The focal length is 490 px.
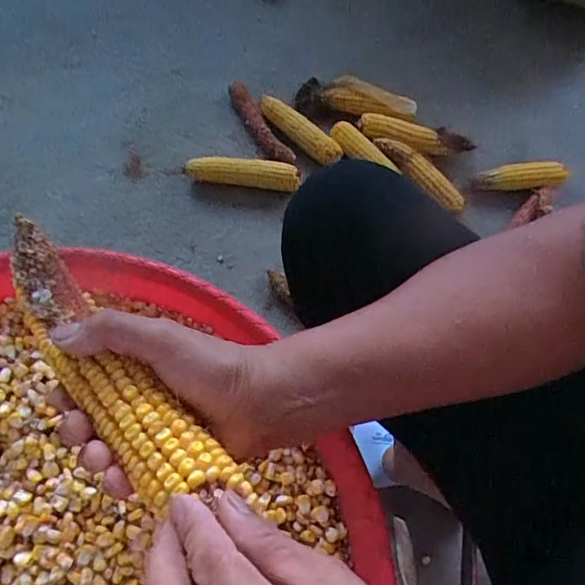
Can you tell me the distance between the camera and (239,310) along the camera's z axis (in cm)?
34.8

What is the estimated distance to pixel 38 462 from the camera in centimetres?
34.8

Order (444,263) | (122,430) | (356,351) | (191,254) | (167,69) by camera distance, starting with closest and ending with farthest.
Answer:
(122,430)
(356,351)
(444,263)
(191,254)
(167,69)

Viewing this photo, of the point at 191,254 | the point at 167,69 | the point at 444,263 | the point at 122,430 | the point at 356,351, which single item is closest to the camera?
the point at 122,430

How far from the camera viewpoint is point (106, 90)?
38.94 inches

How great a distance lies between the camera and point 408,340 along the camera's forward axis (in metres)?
0.281

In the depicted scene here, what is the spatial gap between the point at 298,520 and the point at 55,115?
922 millimetres

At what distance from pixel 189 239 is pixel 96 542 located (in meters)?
0.608

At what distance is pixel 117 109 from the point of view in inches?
37.88

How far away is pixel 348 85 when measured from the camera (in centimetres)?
89.7

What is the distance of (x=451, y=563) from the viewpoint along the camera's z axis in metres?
0.683

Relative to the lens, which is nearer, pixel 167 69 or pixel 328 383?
pixel 328 383

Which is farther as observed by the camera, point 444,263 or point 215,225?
point 215,225

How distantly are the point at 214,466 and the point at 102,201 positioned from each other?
29.78 inches

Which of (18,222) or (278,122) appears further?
(278,122)

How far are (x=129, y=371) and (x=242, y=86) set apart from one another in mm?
781

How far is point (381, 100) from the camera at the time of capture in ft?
2.971

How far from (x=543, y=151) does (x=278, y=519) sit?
2.952ft

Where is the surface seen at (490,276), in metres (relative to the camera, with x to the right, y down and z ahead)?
(0.118, -0.009, 0.291)

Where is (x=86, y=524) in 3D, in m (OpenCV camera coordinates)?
(-0.139, 0.157, 0.330)

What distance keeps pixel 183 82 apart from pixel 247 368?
32.95 inches

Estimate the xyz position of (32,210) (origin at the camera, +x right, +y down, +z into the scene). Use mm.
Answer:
(-471, -149, 887)

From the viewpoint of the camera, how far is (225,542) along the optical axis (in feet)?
0.686
